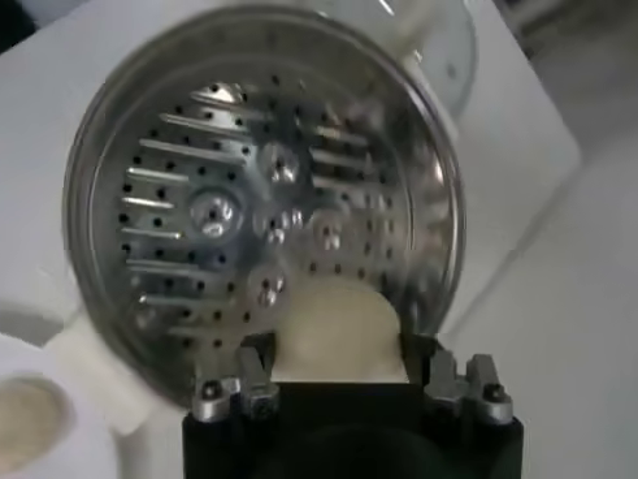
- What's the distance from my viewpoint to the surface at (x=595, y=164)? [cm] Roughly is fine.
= 73
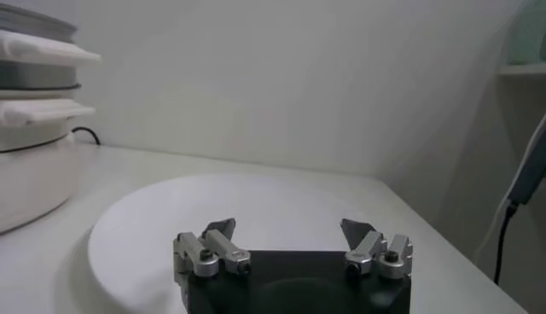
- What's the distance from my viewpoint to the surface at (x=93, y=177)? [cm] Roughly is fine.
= 46
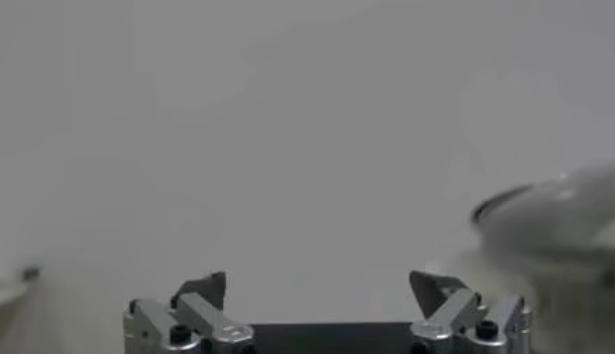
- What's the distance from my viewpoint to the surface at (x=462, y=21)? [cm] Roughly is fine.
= 59
